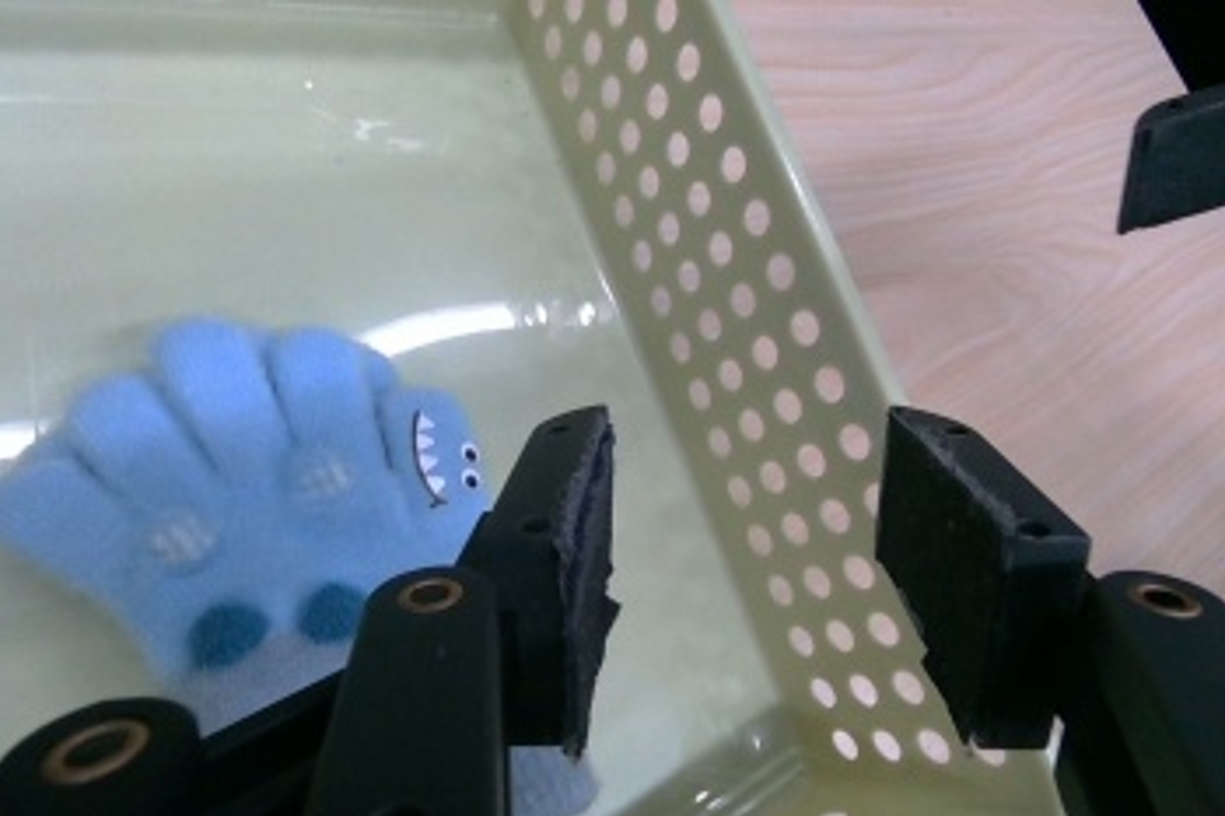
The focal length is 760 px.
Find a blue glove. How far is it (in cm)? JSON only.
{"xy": [246, 481], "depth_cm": 16.2}
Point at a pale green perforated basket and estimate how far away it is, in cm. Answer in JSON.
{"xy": [484, 183], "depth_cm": 23.5}
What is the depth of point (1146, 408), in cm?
38.3
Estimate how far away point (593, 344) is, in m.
0.235
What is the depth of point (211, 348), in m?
0.170
